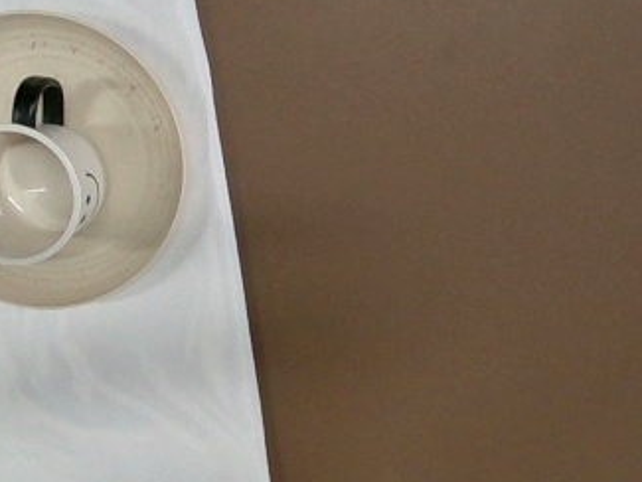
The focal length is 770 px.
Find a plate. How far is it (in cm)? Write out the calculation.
Position in the image: (141, 135)
Edge pixels: (35, 14), (35, 307)
Size in the image = 307 - 14 = 293 px
Actual size: about 22.5 cm
Distance = focal length * actual size / size in the image = 770 * 22.5 / 293 = 59.1 cm
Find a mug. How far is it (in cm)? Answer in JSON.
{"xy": [12, 194], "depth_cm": 59.8}
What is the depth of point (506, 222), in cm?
60.3
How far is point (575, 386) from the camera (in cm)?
62.8
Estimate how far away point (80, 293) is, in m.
0.601
